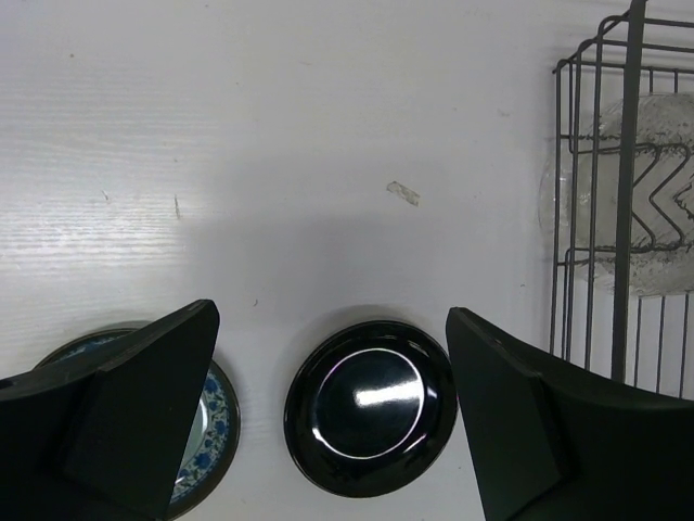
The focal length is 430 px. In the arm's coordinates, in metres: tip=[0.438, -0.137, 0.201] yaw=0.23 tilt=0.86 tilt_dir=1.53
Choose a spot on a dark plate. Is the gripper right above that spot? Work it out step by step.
Dark plate: at (213, 440)
Going straight down, the gripper lands at: (269, 270)
Error right in the image ≈ -0.042 m
Error up in the image ≈ -0.128 m
Image right, in the arm's axes = (cos(yaw), sin(yaw)) = (cos(0.23), sin(0.23)) = (0.974, 0.228)
Image up, in the arm's axes = (-sin(yaw), cos(yaw)) = (-0.228, 0.974)
Move = error right · image right + error up · image up = -0.042 · (0.974, 0.228) + (-0.128) · (-0.228, 0.974) = (-0.012, -0.134) m
New position = tip + move = (0.438, -0.137) + (-0.012, -0.134) = (0.426, -0.271) m
Length of the move = √((-0.012)² + (-0.134)²) = 0.135 m
Lined up (within 0.02 m)? 0.135 ≥ 0.02, so no
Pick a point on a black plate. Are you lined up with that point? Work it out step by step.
Black plate: at (372, 406)
Going straight down, the gripper lands at: (269, 270)
Error right in the image ≈ 0.085 m
Error up in the image ≈ -0.114 m
Image right, in the arm's axes = (cos(yaw), sin(yaw)) = (cos(0.23), sin(0.23)) = (0.974, 0.228)
Image up, in the arm's axes = (-sin(yaw), cos(yaw)) = (-0.228, 0.974)
Move = error right · image right + error up · image up = 0.085 · (0.974, 0.228) + (-0.114) · (-0.228, 0.974) = (0.109, -0.092) m
New position = tip + move = (0.438, -0.137) + (0.109, -0.092) = (0.547, -0.229) m
Length of the move = √(0.109² + (-0.092)²) = 0.143 m
Lined up (within 0.02 m)? 0.143 ≥ 0.02, so no
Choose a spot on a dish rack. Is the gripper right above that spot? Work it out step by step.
Dish rack: at (634, 56)
Going straight down, the gripper lands at: (269, 270)
Error right in the image ≈ 0.212 m
Error up in the image ≈ 0.139 m
Image right, in the arm's axes = (cos(yaw), sin(yaw)) = (cos(0.23), sin(0.23)) = (0.974, 0.228)
Image up, in the arm's axes = (-sin(yaw), cos(yaw)) = (-0.228, 0.974)
Move = error right · image right + error up · image up = 0.212 · (0.974, 0.228) + 0.139 · (-0.228, 0.974) = (0.175, 0.184) m
New position = tip + move = (0.438, -0.137) + (0.175, 0.184) = (0.613, 0.047) m
Length of the move = √(0.175² + 0.184²) = 0.254 m
Lined up (within 0.02 m)? 0.254 ≥ 0.02, so no
